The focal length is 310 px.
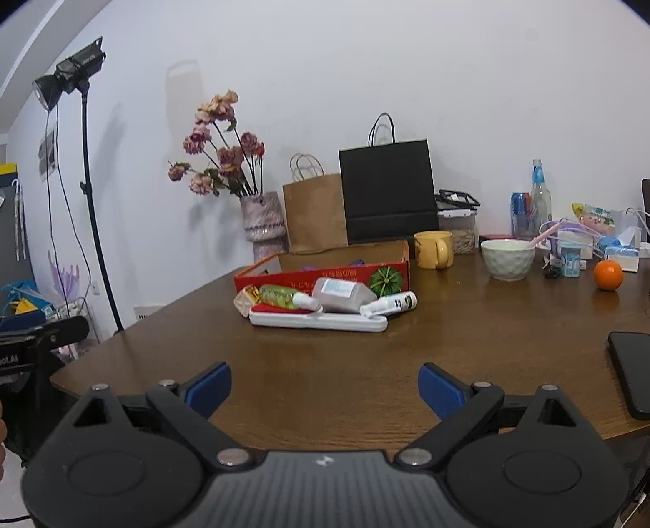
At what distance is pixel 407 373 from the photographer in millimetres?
312

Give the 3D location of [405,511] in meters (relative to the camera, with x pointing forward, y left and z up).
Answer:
(0.037, -0.013, -0.040)

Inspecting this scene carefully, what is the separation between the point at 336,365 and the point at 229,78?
1092 mm

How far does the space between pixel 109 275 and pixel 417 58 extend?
5.736ft

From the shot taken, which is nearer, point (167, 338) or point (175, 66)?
point (167, 338)

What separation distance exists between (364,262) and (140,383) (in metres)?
0.552

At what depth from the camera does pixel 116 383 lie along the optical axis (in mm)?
360

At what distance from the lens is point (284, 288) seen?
48.7 centimetres

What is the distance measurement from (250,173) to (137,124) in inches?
29.02

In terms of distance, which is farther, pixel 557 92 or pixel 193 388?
pixel 557 92

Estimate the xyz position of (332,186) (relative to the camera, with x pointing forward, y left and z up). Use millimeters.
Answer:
(910, -22, 231)

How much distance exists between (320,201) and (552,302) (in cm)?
69.3

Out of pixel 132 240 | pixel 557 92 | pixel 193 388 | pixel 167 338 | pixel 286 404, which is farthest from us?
pixel 132 240

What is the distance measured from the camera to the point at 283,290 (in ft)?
1.583

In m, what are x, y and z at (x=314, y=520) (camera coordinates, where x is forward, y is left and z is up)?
(0.036, 0.002, -0.040)

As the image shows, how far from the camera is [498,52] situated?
697mm

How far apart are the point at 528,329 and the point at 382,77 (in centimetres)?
83.7

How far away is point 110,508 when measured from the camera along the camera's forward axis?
0.030m

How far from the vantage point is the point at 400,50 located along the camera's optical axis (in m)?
0.795

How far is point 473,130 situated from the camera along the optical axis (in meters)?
0.799

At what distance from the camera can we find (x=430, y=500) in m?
0.039

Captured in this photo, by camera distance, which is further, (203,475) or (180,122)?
(180,122)

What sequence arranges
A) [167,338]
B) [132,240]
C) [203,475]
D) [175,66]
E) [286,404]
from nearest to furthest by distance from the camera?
[203,475], [286,404], [167,338], [175,66], [132,240]
